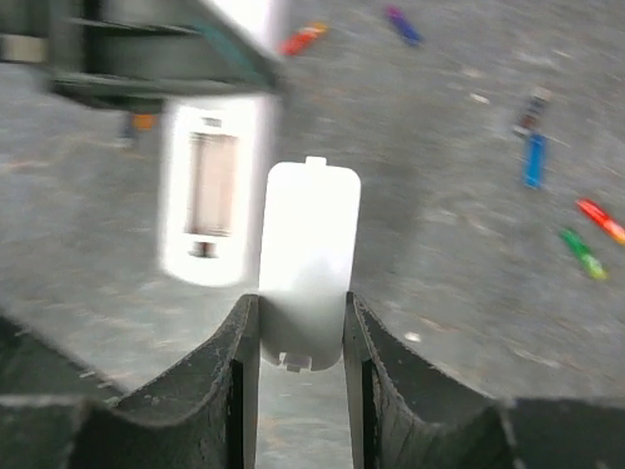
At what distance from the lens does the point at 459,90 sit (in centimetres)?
41.1

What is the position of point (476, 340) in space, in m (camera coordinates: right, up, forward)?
(0.124, -0.080, 0.367)

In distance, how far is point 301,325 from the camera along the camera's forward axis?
14.6 centimetres

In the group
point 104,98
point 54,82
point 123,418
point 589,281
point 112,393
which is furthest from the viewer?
point 112,393

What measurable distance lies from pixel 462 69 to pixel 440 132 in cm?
5.9

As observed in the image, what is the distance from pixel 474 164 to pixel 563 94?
0.301 feet

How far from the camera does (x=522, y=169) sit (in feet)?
1.275

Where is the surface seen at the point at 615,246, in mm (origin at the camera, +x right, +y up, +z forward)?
(227, -9, 365)

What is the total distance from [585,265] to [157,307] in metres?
0.341

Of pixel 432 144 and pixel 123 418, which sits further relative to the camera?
pixel 432 144

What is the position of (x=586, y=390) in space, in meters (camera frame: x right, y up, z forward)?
(0.198, -0.112, 0.348)

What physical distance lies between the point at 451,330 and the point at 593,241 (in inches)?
4.96

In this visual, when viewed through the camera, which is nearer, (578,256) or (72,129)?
(578,256)

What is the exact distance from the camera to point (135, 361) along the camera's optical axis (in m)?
0.407

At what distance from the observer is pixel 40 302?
433 millimetres

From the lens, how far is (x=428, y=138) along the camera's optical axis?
407mm

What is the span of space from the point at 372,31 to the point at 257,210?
27.9 centimetres

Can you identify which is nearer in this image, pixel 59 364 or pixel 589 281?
pixel 589 281

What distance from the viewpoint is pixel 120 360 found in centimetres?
41.0

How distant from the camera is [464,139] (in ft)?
1.318

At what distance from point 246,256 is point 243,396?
131 millimetres

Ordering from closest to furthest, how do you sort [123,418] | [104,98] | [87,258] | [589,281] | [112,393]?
[123,418] < [104,98] < [589,281] < [112,393] < [87,258]

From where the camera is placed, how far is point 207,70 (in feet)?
0.667
